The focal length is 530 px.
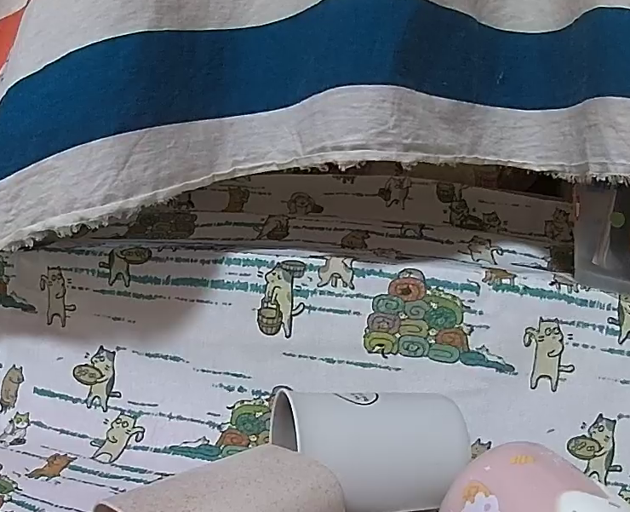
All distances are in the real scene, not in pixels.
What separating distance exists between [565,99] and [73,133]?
0.33 metres

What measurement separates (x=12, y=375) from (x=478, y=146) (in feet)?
1.40

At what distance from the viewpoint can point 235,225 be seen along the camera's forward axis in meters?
0.48

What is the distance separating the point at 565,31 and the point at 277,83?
0.22 meters

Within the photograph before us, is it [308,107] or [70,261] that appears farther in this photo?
[70,261]

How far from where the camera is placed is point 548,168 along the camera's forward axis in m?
0.37

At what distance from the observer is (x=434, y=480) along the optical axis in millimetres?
281

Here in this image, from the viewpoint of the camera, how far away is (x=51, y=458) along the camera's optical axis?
336 mm

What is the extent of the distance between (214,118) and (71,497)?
0.27m

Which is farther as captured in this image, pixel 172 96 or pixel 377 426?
pixel 172 96

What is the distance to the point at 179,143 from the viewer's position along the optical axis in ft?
1.06

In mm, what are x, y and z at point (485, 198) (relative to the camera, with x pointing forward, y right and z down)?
(504, 169, -62)

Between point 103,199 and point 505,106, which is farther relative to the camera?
point 505,106

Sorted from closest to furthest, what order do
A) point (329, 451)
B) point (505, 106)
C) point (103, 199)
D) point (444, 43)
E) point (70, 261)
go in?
point (329, 451)
point (103, 199)
point (444, 43)
point (505, 106)
point (70, 261)

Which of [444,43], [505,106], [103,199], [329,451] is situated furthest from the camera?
[505,106]

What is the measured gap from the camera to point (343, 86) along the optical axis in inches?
11.90

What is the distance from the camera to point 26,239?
30.7 centimetres

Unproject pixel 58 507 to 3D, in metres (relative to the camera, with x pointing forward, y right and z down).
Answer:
(0.271, -0.162, 0.151)

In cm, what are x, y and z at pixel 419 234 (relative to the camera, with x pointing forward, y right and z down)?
(45.8, 9.1, -2.1)

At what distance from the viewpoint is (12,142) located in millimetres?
299

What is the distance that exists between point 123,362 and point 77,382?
4.5cm

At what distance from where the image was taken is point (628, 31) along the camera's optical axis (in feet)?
0.90

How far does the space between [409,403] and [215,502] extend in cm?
14.9
